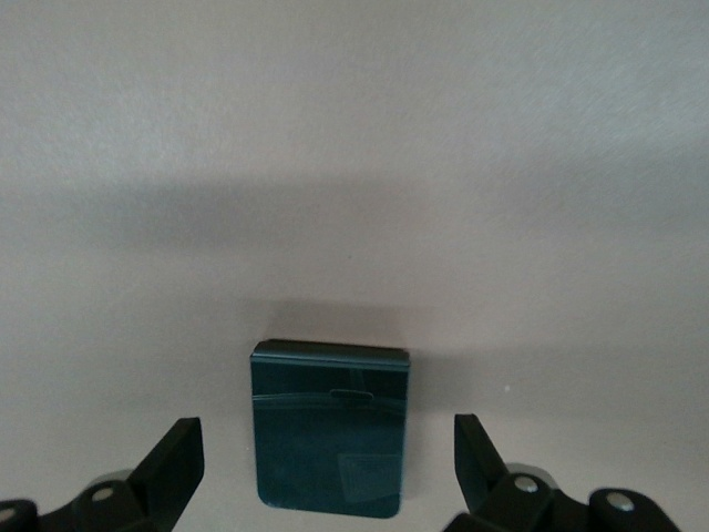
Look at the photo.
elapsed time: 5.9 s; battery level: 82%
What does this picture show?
A dark, glossy, roughly rectangular object sits on a plain pale grey surface, with two black gripper fingers reaching in from the bottom corners.
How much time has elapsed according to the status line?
The elapsed time is 5.9 s.
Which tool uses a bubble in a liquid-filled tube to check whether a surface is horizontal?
A spirit level
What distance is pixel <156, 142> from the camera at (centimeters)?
19 centimeters
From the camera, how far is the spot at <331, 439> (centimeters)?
20 centimeters
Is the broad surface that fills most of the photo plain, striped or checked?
Plain
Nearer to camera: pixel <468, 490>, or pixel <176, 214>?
Pixel <468, 490>
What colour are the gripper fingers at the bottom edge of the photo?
Black
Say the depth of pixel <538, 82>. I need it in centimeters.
17 centimeters
